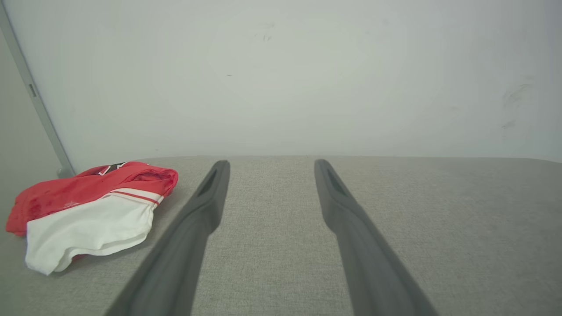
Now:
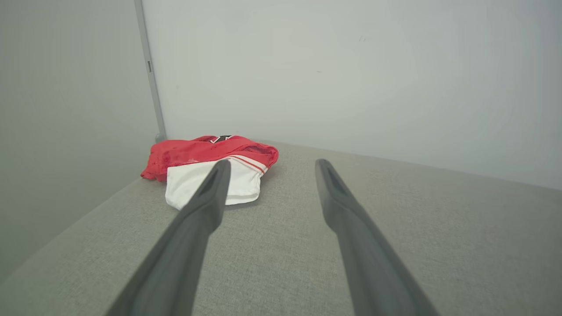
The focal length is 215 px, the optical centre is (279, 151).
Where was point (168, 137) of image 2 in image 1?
[74, 168]
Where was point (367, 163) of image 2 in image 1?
[286, 166]
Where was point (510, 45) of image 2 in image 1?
[402, 32]
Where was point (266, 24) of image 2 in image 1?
[162, 29]
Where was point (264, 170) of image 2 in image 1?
[158, 200]
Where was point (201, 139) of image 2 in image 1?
[87, 173]
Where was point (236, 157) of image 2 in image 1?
[119, 192]
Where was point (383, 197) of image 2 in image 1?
[296, 203]
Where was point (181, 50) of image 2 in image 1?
[68, 67]
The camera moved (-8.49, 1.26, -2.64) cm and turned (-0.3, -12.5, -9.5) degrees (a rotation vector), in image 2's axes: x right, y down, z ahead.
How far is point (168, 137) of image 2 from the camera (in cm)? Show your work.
In image 1: (74, 168)
Lens distortion: too large to triangulate
Estimated depth ≈ 92.4 cm
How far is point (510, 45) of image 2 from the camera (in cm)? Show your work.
In image 1: (402, 32)
Lens distortion: too large to triangulate
Estimated depth ≈ 48.6 cm
